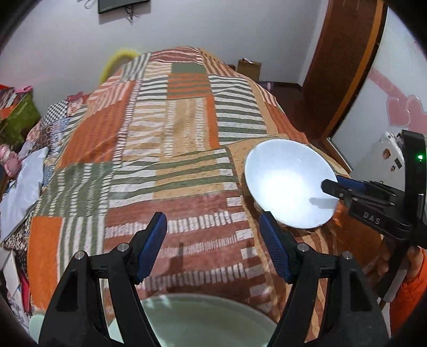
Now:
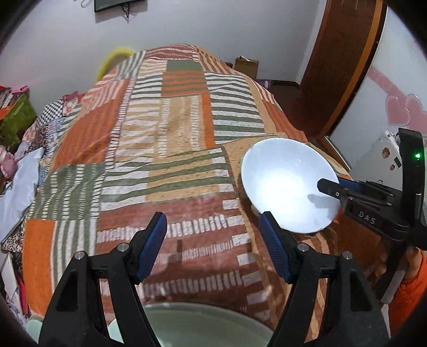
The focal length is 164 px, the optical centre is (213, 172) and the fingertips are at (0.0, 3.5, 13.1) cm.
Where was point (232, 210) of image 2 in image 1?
[236, 207]
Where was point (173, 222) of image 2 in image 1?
[180, 218]
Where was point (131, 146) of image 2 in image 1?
[138, 146]
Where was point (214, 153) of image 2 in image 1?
[219, 154]
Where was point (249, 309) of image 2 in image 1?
[252, 301]
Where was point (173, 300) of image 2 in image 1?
[179, 292]
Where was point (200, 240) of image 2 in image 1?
[205, 235]
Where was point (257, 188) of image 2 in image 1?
[259, 188]
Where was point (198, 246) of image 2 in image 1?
[204, 241]
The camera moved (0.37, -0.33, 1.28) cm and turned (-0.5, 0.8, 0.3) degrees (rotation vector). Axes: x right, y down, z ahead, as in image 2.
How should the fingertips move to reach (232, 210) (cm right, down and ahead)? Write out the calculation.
Same point in image 1: (236, 207)
Lens distortion: small
Corrected for the turn = (236, 207) rotated by (0.5, -0.8, -0.3) degrees = (234, 205)
Shift in y = 205 - 210 = -5 px, too small to triangulate
Depth by eye ≈ 20.1 cm
Right of the camera = (x - centre x) · depth / focal length = (232 - 213) · 20.1 / 164 = 2.3 cm
Down from the camera = (y - centre y) · depth / focal length = (210 - 172) · 20.1 / 164 = 4.7 cm
From the fingertips = (right, down, depth) - fingertips = (2.3, 4.7, 20.1) - (0.0, 3.5, 13.1) = (2.3, 1.2, 7.0) cm
Is that point where the fingertips would close? no
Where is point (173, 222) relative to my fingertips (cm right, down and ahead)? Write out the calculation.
Same point in image 1: (180, 218)
Lens distortion: small
Corrected for the turn = (180, 218) rotated by (0.5, -0.8, -0.3) degrees = (178, 217)
Shift in x = 178 - 173 = 5 px, too small to triangulate
Depth by eye ≈ 18.8 cm
Right of the camera ≈ -4.8 cm
Down from the camera ≈ 6.0 cm
From the fingertips = (right, down, depth) - fingertips = (-4.8, 6.0, 18.8) - (0.0, 3.5, 13.1) = (-4.8, 2.5, 5.7) cm
Is that point where the fingertips would close? no
